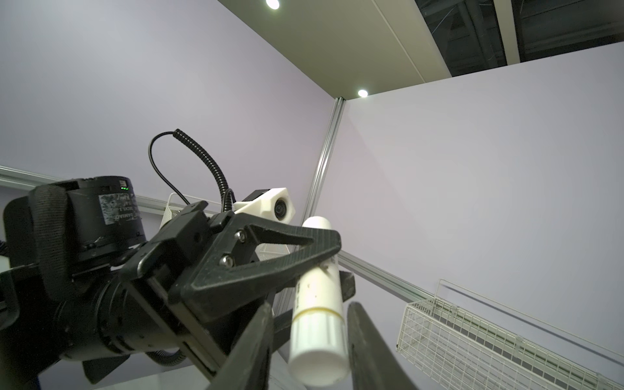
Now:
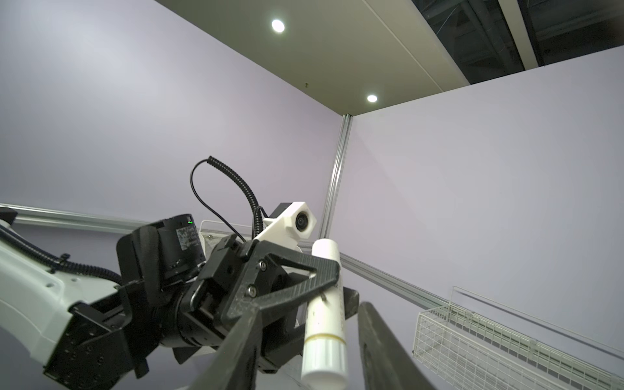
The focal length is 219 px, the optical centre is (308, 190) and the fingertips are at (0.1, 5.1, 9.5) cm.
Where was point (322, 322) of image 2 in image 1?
[320, 294]
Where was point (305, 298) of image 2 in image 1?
[300, 269]
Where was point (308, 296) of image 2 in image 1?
[304, 266]
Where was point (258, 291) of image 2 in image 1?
[235, 262]
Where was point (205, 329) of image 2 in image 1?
[151, 313]
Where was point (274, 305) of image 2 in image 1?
[260, 275]
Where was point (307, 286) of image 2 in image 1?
[303, 255]
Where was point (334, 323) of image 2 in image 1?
[334, 297]
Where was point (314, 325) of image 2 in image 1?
[309, 298]
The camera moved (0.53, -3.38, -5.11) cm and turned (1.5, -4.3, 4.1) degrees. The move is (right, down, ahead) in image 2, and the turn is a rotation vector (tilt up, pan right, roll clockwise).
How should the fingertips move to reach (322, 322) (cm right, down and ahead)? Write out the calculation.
Match in image 1: (320, 294)
Lens distortion: small
Corrected for the turn = (320, 294) rotated by (-1.5, 4.3, -4.1) degrees = (345, 300)
Parallax in x = 345 - 322 = 23 px
Pixels from centre = 345 - 308 = 37 px
Depth = (focal length * move right - pixels from centre * move ahead) / parallax = (219 * 0.53 - 37 * (-5.11)) / 23 = (116.07 - (-189.07)) / 23 = 305.14 / 23 = 13.3 cm
Right of the camera ≈ 0.9 cm
Down from the camera ≈ 7.5 cm
Offset = (right, down, depth) - fingertips = (0.9, 7.5, 13.3) - (0.1, 5.1, 9.5) = (0.8, 2.4, 3.8) cm
Between the fingers? no
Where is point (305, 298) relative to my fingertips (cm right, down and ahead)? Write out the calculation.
Match in image 1: (300, 269)
Lens distortion: small, but non-square pixels can throw off triangulation
Estimated depth ≈ 14.1 cm
Right of the camera ≈ -0.2 cm
Down from the camera ≈ 6.5 cm
Offset = (right, down, depth) - fingertips = (-0.2, 6.5, 14.1) - (0.1, 5.1, 9.5) = (-0.3, 1.4, 4.6) cm
Between the fingers? no
